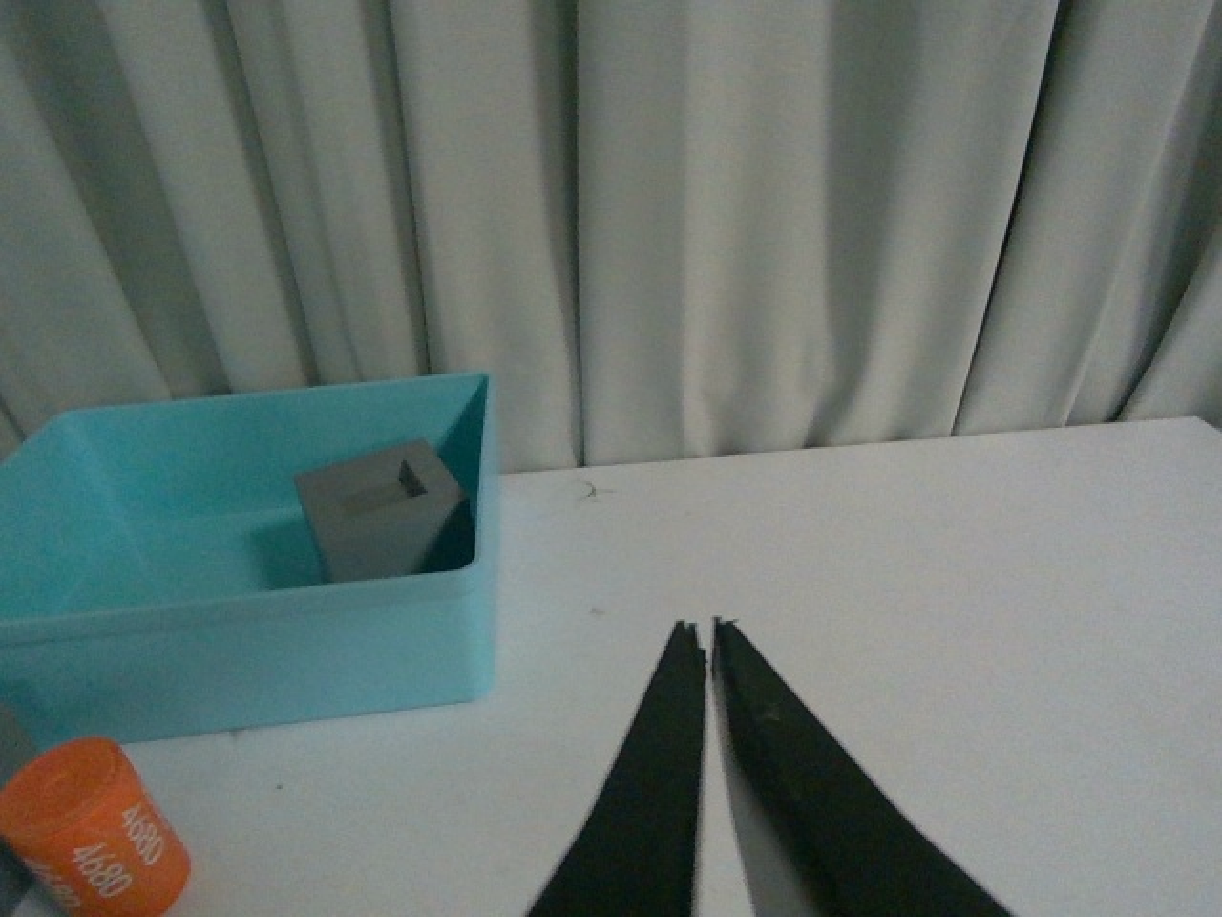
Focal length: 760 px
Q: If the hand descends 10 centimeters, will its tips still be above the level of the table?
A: yes
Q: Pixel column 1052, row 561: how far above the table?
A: Its height is 0.0 centimeters.
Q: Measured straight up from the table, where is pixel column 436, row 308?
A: Its height is 15.3 centimeters.
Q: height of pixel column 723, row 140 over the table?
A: It's 25.5 centimeters up.
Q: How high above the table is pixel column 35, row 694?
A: It's 5.0 centimeters up.
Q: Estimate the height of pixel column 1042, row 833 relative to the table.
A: Its height is 0.0 centimeters.
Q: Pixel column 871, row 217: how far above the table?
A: Its height is 19.7 centimeters.
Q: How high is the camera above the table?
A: The camera is at 34.5 centimeters.
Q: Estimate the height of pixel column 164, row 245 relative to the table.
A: It's 20.5 centimeters up.
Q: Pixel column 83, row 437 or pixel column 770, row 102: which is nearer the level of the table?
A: It's pixel column 83, row 437.
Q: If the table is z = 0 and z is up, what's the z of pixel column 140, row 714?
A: Its height is 2.5 centimeters.
